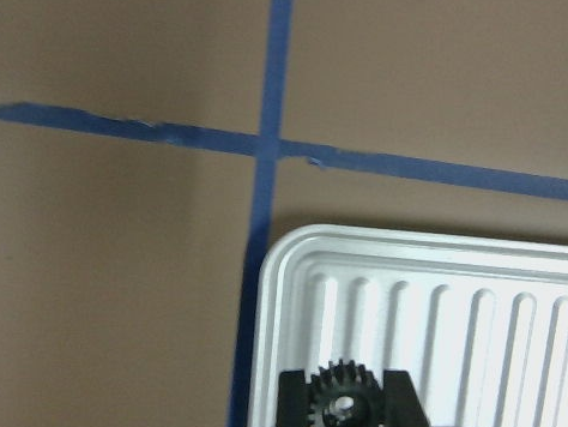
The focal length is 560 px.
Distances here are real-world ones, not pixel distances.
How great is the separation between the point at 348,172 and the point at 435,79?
2.30 inches

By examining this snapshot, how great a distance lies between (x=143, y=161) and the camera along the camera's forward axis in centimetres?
26.1

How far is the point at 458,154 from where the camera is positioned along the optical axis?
0.259 m

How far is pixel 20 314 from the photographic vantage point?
273 millimetres

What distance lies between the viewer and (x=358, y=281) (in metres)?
0.266

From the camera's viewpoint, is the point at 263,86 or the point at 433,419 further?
the point at 433,419

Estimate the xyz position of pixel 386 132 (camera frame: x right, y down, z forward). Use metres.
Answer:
(0.048, -0.038, 0.258)

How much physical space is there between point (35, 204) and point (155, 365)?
0.314 ft

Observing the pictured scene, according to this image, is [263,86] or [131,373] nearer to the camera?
[263,86]

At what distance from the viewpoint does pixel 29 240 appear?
0.268 m

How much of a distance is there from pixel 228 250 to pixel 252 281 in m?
0.019

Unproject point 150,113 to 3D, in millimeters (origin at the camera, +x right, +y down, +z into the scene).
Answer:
(-61, -46, 258)

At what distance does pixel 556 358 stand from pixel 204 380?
0.572 feet

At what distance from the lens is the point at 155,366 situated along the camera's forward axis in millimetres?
277

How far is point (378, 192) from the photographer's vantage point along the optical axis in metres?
0.262

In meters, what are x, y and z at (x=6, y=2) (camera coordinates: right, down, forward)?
(-0.123, -0.094, 0.250)

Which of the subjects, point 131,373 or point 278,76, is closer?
point 278,76

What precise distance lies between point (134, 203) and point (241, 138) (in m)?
0.059

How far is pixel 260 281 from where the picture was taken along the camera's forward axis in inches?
10.08

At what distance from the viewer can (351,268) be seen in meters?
0.265

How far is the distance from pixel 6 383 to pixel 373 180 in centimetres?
20.5
